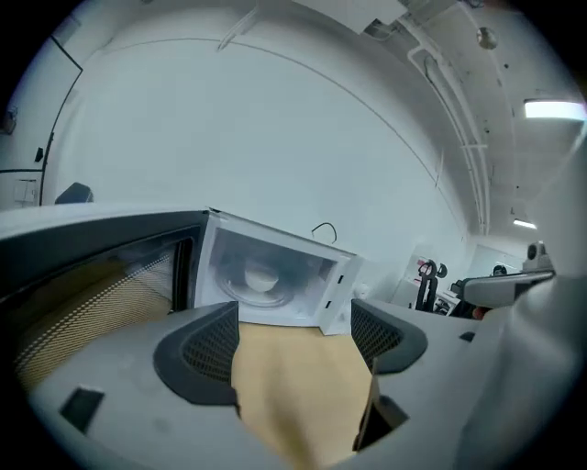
Depth comparison of the surface at <382, 150> and the open microwave at pixel <267, 285>: the farther is the surface at <382, 150>.
The difference in camera distance, the surface at <332, 344> minus the surface at <259, 230>, is 0.05 m.
Seen from the camera, the surface at <354, 140> lies at a depth of 0.84 m.
In camera coordinates, the surface at <198, 245> has a depth of 0.19 m.
The distance between the lens and the surface at <408, 155> is 1.01 m.
Seen from the camera, the surface at <273, 297> lies at a depth of 0.35 m.
